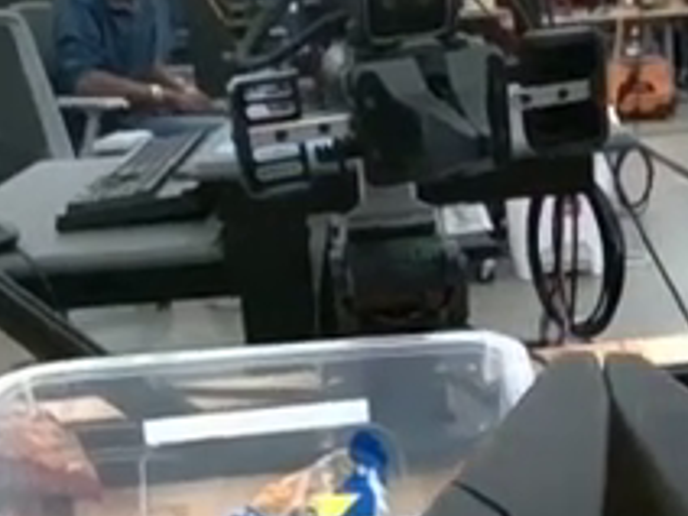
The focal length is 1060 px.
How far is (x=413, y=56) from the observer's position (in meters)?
0.493

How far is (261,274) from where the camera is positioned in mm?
1059

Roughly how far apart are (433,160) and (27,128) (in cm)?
235.8

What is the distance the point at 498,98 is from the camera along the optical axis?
49.4 cm

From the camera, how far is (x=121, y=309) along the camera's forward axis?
1.115 meters

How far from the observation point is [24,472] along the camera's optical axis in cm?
51.8

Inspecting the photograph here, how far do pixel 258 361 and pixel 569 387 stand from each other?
1.439ft

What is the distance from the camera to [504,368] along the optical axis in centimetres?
47.8

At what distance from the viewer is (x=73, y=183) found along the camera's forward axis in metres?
1.469

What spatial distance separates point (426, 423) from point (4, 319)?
1.084 feet

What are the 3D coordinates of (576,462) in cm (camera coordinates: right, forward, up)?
(1.7, 7.7, -1.5)

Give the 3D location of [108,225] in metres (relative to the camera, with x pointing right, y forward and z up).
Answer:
(-0.253, 1.202, 0.037)

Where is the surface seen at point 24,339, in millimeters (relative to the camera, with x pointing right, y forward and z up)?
(-205, 724, -52)

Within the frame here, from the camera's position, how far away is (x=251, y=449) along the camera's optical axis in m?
0.527

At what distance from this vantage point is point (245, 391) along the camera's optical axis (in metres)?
0.527
